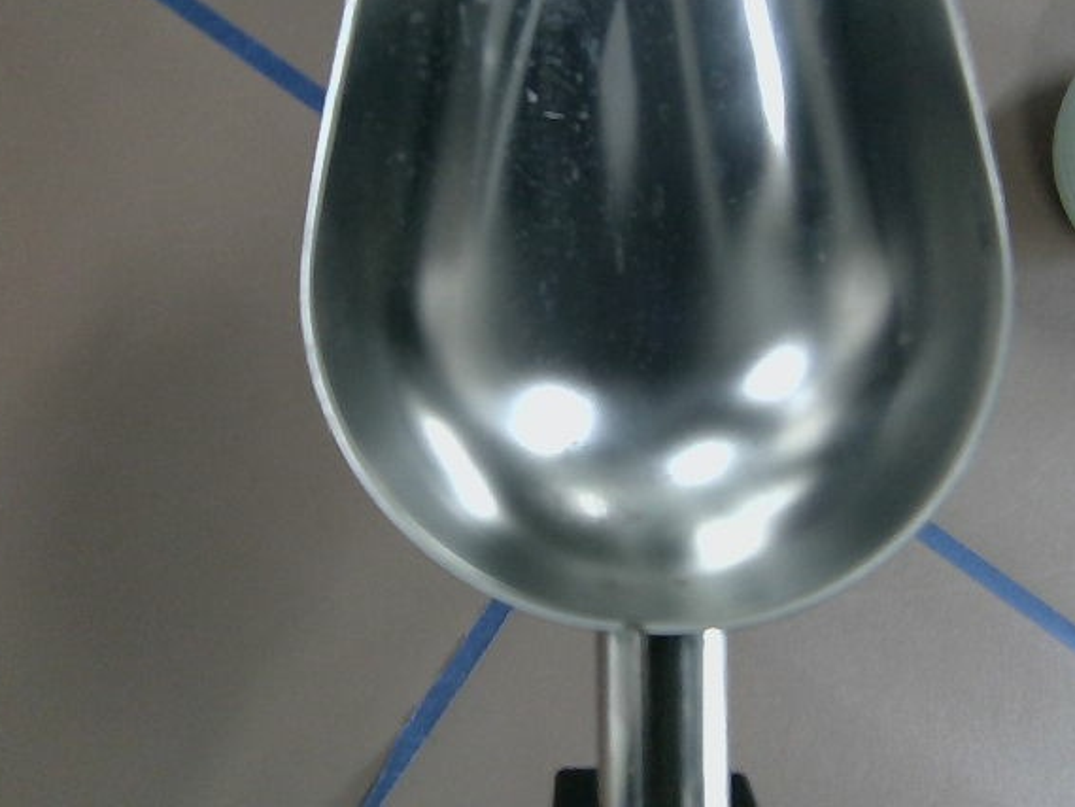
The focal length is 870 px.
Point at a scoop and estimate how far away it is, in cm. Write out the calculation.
Location: (658, 259)
Edges: (308, 353), (998, 353)
Size in pixels = 998 − 308 = 690 px
Actual size ≈ 8.6 cm
Distance = focal length × actual size / size in pixels = 870 × 8.6 / 690 = 10.8 cm
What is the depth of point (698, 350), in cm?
11.7
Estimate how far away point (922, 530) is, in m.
0.39
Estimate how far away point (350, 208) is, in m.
0.11
